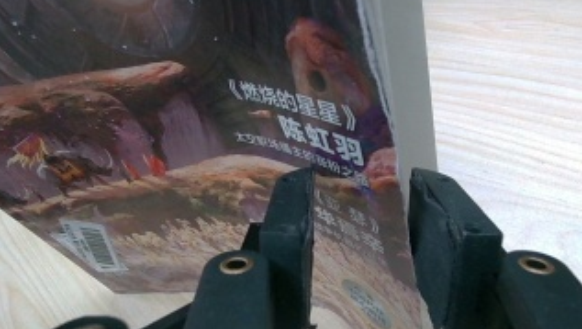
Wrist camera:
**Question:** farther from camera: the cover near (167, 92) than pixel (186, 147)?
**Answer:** no

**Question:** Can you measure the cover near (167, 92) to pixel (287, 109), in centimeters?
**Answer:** about 3.6 centimeters

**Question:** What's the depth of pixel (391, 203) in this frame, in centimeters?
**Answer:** about 8.5 centimeters

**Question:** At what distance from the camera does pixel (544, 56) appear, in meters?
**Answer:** about 0.258 meters

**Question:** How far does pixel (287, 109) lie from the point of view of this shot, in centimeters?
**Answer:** about 8.8 centimeters

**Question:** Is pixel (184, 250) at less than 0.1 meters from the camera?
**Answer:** no

